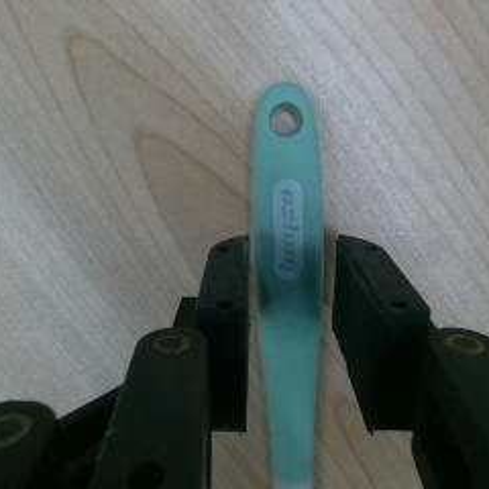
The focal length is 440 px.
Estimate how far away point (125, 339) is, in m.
0.119
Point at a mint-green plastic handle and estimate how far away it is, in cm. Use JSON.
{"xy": [288, 180], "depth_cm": 10.5}
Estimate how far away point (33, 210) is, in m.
0.113
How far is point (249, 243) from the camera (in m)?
0.112
